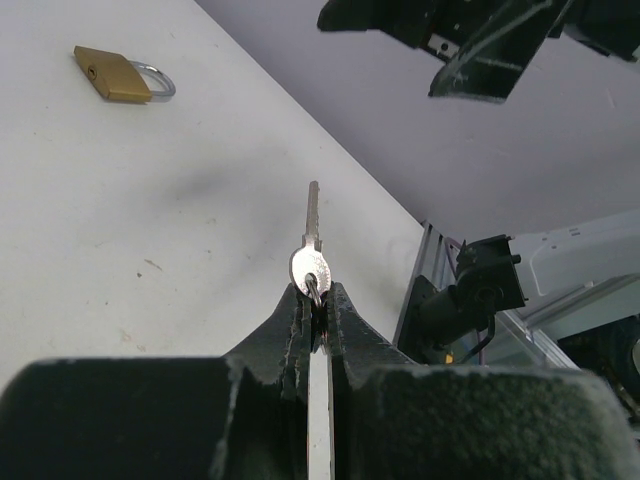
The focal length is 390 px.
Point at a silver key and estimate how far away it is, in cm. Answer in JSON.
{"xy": [307, 260], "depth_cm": 12.9}
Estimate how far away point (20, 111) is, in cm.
31.9
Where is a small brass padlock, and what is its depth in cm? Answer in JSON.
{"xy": [114, 75], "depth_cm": 39.9}
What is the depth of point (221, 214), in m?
0.402
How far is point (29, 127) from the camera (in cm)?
31.6
